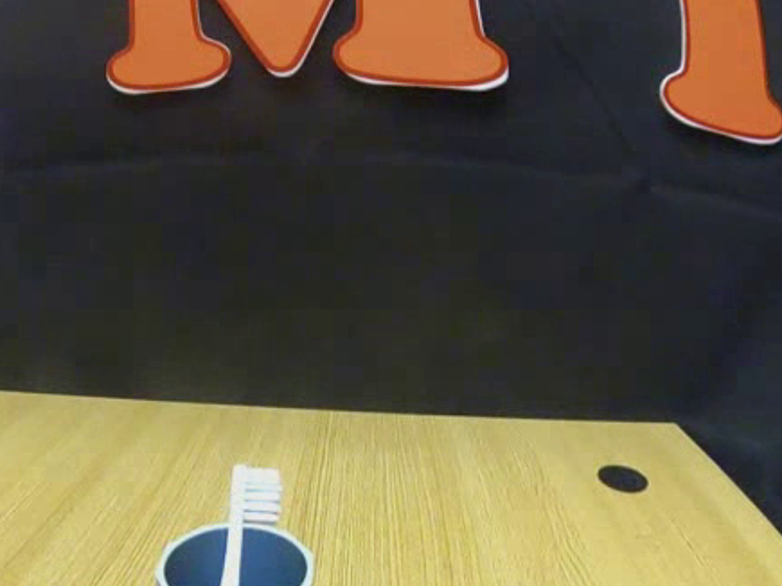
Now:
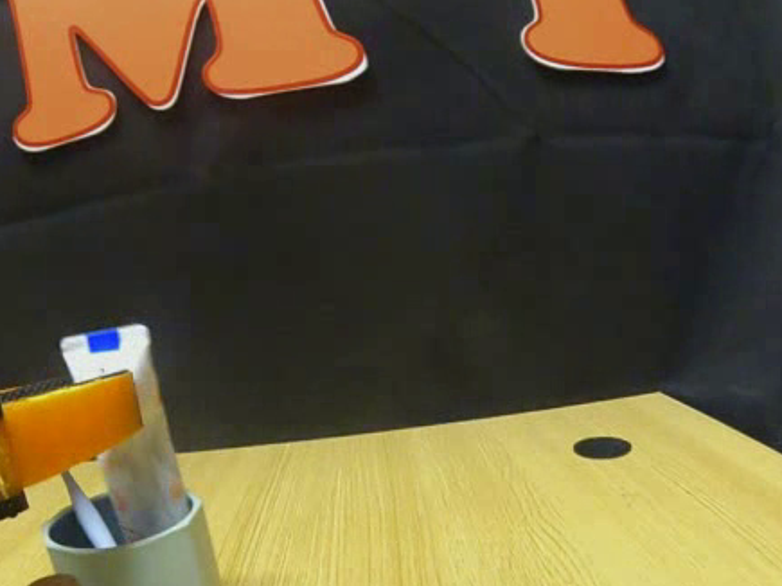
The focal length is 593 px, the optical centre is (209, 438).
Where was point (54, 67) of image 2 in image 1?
[166, 9]
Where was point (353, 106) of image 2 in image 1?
[479, 115]
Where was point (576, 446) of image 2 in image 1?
[600, 472]
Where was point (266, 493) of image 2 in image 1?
[319, 474]
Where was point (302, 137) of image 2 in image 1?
[419, 131]
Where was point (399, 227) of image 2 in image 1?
[491, 238]
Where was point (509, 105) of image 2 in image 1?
[629, 146]
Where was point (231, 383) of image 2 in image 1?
[290, 354]
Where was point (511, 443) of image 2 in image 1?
[544, 456]
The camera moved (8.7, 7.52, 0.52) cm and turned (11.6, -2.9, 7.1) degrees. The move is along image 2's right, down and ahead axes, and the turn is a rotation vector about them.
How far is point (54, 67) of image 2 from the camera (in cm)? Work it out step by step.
In image 1: (166, 9)
Lens distortion: too large to triangulate
Depth ≈ 46.5 cm
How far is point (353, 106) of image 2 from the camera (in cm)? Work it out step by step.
In image 1: (479, 115)
Lens distortion: too large to triangulate
Depth ≈ 44.0 cm
